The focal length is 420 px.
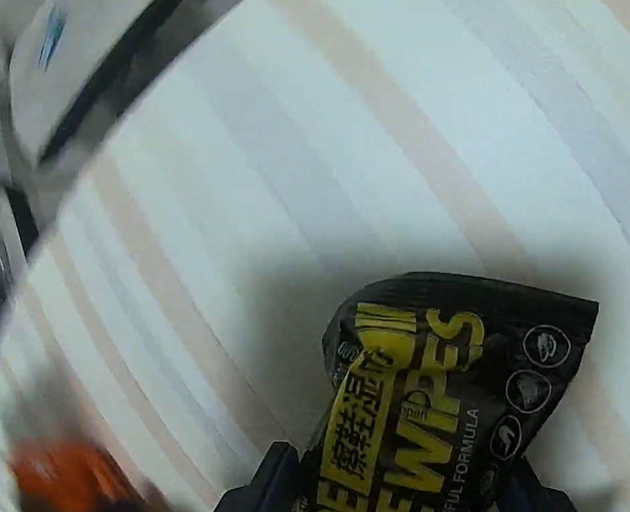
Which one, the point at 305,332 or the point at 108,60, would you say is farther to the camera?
the point at 108,60

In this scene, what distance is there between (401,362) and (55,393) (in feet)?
0.56

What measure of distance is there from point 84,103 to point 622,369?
30.32 inches

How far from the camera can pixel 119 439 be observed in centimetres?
14.8

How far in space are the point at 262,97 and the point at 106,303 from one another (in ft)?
0.30

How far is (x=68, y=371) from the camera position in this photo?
0.16 m

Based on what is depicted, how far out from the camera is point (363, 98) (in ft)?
0.34

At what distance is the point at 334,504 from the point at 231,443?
50 mm

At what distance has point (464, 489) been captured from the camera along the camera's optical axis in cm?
7.6

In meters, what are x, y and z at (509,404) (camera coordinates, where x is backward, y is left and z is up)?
(-0.074, -0.040, -0.030)

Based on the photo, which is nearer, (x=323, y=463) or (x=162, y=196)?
(x=323, y=463)

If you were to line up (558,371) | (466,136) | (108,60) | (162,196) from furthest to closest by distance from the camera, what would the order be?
1. (108,60)
2. (162,196)
3. (466,136)
4. (558,371)

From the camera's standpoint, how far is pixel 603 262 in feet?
0.28

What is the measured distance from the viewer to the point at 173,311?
0.13 meters

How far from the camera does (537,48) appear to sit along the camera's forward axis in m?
0.09

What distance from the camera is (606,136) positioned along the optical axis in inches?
3.25

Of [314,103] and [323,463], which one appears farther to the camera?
[314,103]

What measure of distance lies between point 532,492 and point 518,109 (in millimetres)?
93

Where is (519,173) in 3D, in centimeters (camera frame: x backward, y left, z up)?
(-9.1, -4.9, 2.2)

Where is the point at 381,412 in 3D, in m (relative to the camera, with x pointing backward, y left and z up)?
(-0.083, -0.014, -0.033)

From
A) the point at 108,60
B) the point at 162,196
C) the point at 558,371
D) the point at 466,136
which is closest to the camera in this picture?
the point at 558,371

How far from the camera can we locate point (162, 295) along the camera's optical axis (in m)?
0.13

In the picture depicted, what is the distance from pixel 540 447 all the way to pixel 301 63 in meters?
0.13
